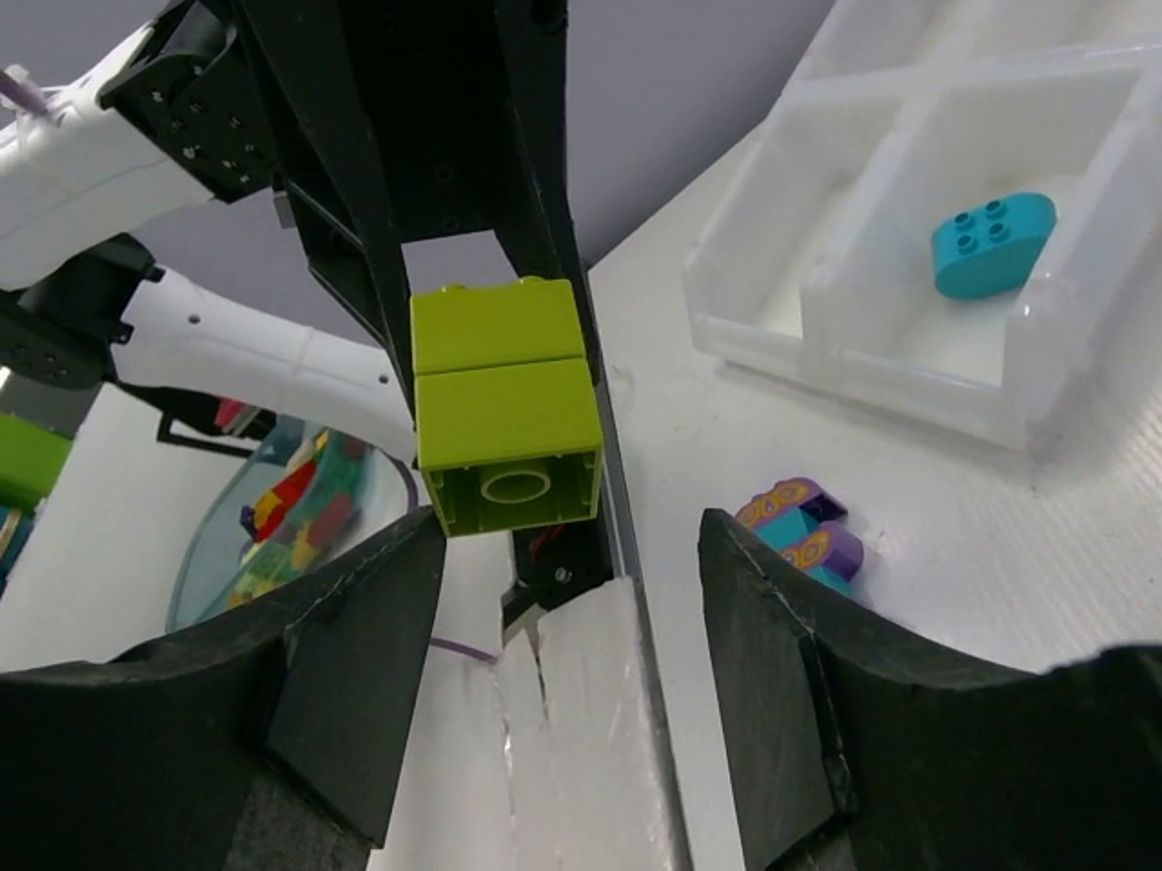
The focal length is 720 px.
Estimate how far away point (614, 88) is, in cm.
64.8
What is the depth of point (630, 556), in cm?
51.6
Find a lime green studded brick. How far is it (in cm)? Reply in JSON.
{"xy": [505, 403], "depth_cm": 12.6}
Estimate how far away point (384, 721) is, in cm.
10.8
